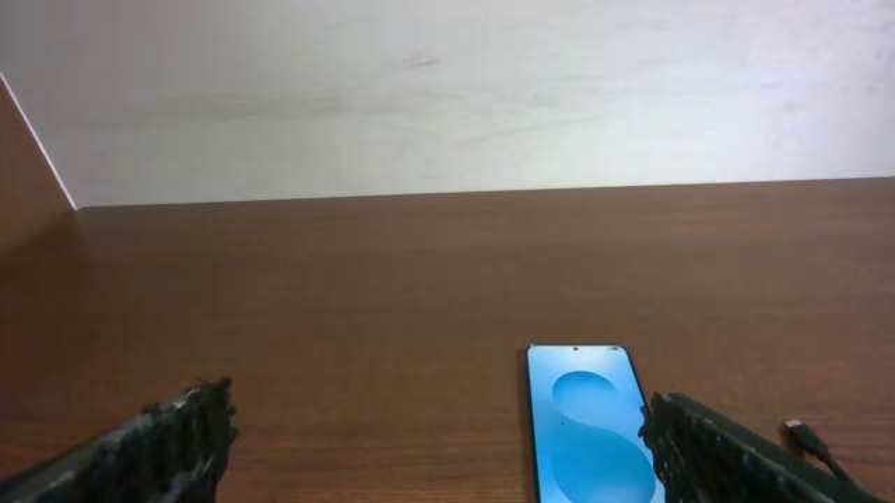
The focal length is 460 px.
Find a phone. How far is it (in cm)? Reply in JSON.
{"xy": [592, 453], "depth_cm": 26.6}
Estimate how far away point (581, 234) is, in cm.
50.8
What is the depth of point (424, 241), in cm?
51.1
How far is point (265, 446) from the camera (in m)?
0.289
